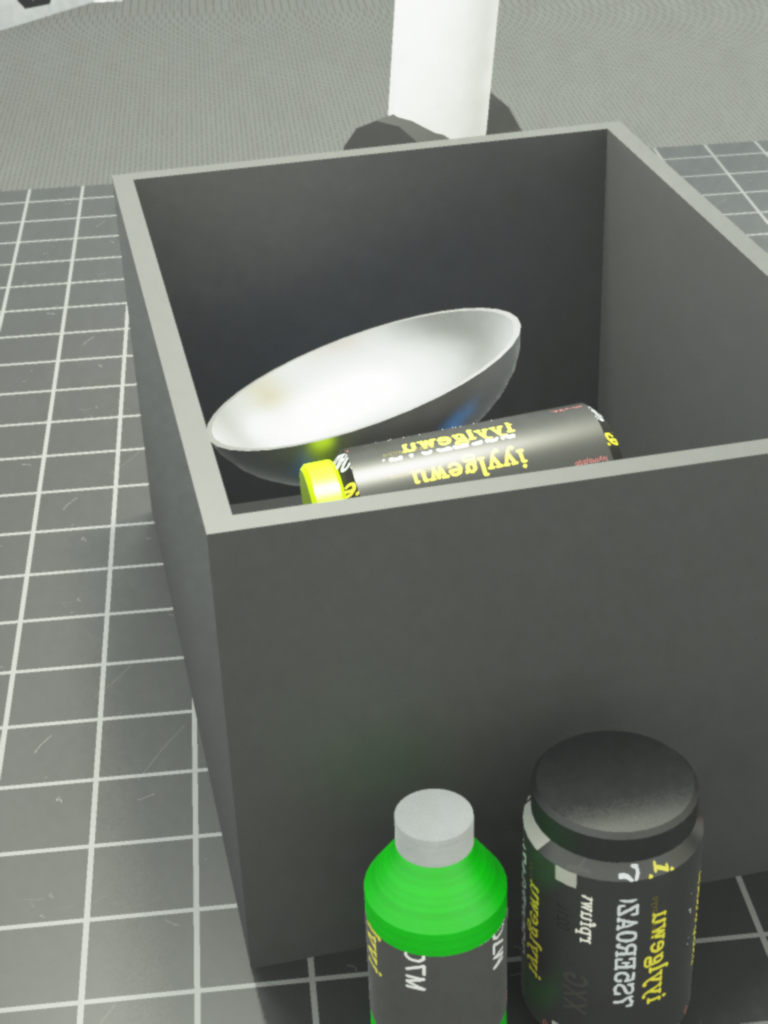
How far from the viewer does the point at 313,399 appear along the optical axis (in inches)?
36.30

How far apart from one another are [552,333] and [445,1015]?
1.668 ft

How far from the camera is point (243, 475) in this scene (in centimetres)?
106.2

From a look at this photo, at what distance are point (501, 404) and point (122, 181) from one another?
0.916 feet

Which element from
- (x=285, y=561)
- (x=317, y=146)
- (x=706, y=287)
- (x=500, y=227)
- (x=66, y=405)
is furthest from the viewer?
(x=317, y=146)

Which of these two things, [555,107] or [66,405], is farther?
[555,107]

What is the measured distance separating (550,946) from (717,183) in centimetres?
101.3

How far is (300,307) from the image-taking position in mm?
1014

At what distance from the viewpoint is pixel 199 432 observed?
69.2cm

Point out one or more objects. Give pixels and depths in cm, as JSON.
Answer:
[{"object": "jar", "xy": [610, 881], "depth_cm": 63.8}, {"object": "bottle", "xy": [436, 919], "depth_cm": 64.2}]

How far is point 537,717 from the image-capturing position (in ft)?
2.304

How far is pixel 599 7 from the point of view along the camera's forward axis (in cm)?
483.1

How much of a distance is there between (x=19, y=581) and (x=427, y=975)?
1.461 feet

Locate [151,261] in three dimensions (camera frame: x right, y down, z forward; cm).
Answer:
(-11.6, -12.5, 85.0)

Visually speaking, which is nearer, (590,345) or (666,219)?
(666,219)

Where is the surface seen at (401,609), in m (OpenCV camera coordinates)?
(0.007, 0.038, 0.660)

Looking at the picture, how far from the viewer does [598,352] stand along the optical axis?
1.075 metres

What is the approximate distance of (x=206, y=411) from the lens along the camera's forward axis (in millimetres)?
1035
